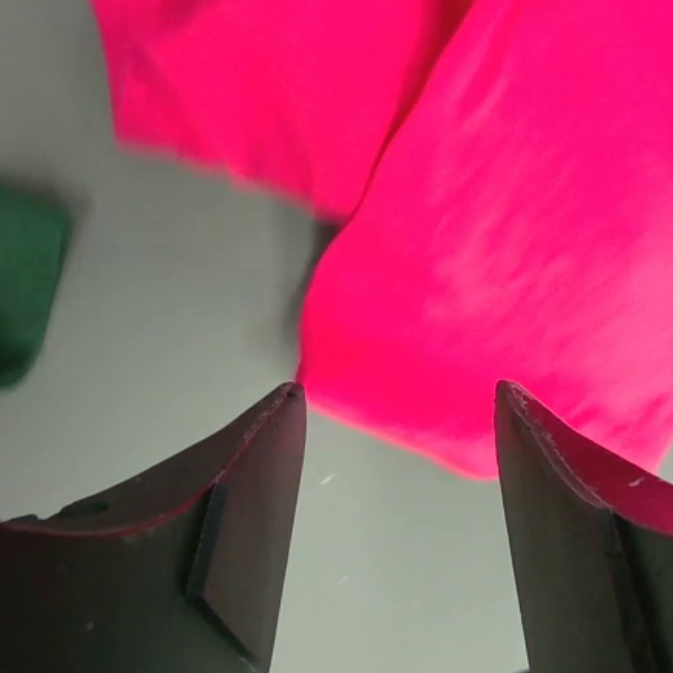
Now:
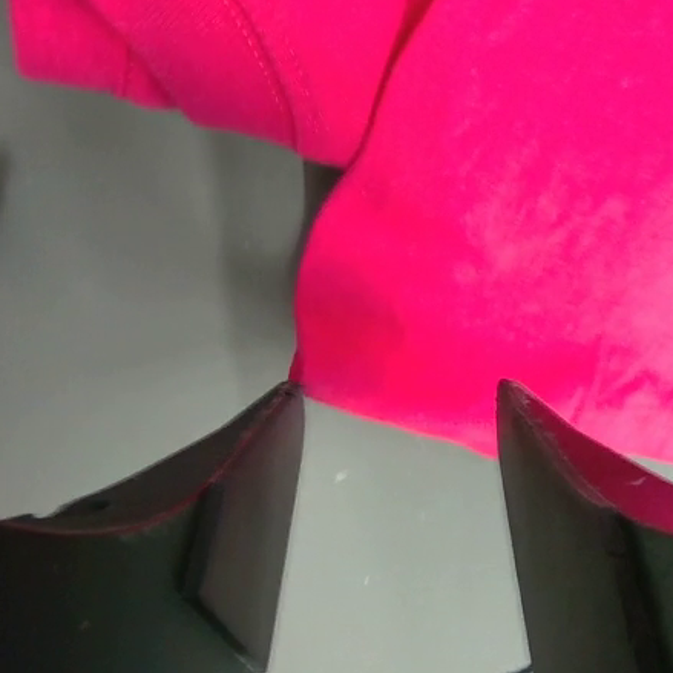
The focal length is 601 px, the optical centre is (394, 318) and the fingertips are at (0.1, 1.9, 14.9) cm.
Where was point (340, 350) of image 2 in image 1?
[339, 368]
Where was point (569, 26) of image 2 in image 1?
[523, 121]
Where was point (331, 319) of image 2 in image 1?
[332, 341]
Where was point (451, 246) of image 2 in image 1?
[429, 287]
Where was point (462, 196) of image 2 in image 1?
[438, 248]
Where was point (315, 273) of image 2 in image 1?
[318, 303]
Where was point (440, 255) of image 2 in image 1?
[420, 294]
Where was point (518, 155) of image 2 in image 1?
[485, 217]
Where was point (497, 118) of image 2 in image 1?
[469, 187]
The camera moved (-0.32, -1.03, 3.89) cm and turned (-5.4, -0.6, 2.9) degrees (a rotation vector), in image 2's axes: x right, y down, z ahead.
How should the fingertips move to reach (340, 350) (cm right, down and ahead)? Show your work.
Same point in image 1: (339, 368)
Lens distortion: small
With the camera's turn undone = (339, 368) rotated by (5.4, 0.6, -2.9) degrees = (347, 314)
Shift in y = 314 - 350 = -36 px
Pixels from centre = 314 - 318 = -4 px
Depth = (focal length * move down - pixels from centre * move ahead) / shift = (601 * (-1.03) - (-4) * 3.89) / (-36) = (-619.03 - (-15.56)) / (-36) = -603.47 / (-36) = 16.8 cm
Right of the camera = (x - centre x) * depth / focal length = (340 - 394) * 16.8 / 601 = -1.5 cm
Down from the camera = (y - centre y) * depth / focal length = (350 - 318) * 16.8 / 601 = 0.9 cm
From the fingertips = (right, down, depth) - fingertips = (-1.5, 0.9, 16.8) - (0.1, 1.9, 14.9) = (-1.6, -1.0, 1.9) cm
Between the fingers? no
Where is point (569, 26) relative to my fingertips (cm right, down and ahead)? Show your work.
Same point in image 1: (523, 121)
Lens distortion: small
With the camera's turn undone = (523, 121) rotated by (5.4, 0.6, -2.9) degrees = (523, 49)
Shift in x = 523 - 569 = -46 px
Pixels from centre = 523 - 394 = 129 px
Depth = (focal length * move right - pixels from centre * move ahead) / shift = (601 * (-0.32) - 129 * 3.89) / (-46) = (-192.32 - 501.81) / (-46) = -694.13 / (-46) = 15.1 cm
Right of the camera = (x - centre x) * depth / focal length = (569 - 394) * 15.1 / 601 = 4.4 cm
Down from the camera = (y - centre y) * depth / focal length = (26 - 318) * 15.1 / 601 = -7.3 cm
From the fingertips = (right, down, depth) - fingertips = (4.4, -7.3, 15.1) - (0.1, 1.9, 14.9) = (4.3, -9.2, 0.2) cm
Between the fingers? no
